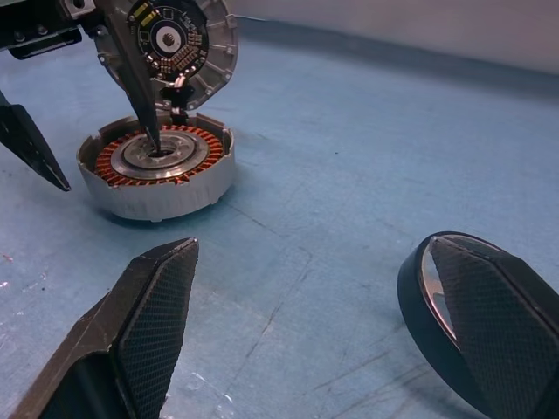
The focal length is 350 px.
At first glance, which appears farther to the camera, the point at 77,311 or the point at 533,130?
the point at 533,130

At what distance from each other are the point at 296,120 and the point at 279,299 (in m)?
0.201

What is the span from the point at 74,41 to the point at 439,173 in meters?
0.267

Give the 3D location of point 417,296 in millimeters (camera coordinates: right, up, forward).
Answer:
(56, -34, 136)

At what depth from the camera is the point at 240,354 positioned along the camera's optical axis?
0.152 m

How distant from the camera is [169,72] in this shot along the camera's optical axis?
239 mm

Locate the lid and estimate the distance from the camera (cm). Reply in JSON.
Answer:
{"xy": [170, 39], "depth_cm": 23.2}

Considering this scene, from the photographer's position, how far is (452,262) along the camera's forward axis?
0.091m

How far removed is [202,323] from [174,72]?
0.569 ft

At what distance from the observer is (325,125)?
321 mm

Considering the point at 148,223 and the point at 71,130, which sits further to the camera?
the point at 71,130

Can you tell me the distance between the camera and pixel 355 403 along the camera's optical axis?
5.48 inches

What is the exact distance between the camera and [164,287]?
78mm

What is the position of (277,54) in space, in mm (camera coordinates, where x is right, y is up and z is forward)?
(1, 214, 468)

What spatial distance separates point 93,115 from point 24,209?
135 millimetres

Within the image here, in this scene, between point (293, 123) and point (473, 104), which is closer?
point (293, 123)

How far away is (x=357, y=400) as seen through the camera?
0.460 ft

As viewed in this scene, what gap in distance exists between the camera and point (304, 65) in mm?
442
